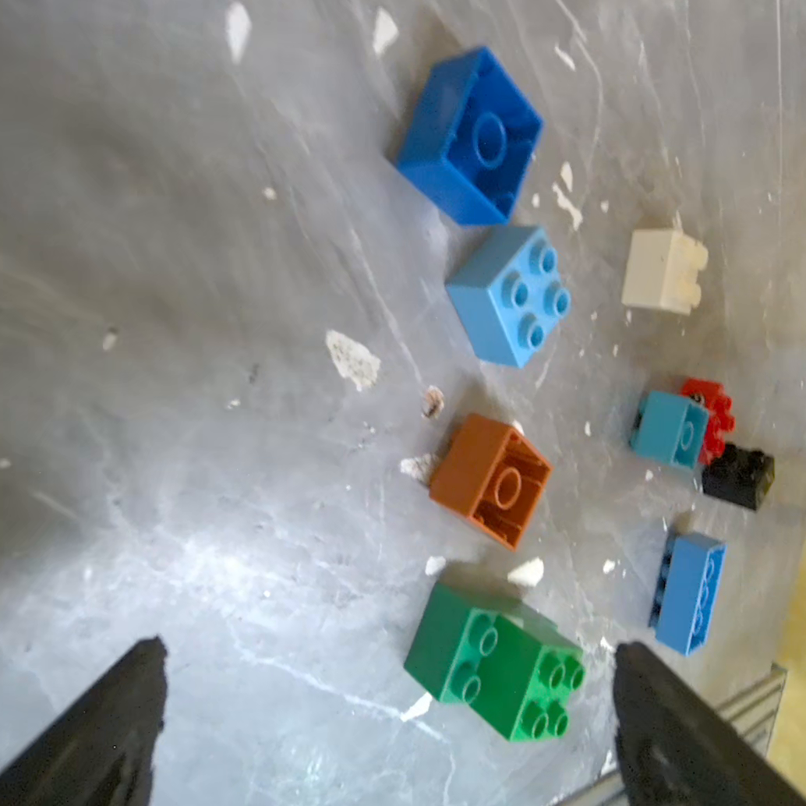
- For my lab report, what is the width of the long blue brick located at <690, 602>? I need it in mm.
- 36 mm
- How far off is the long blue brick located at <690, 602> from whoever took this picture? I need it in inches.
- 12.3 in
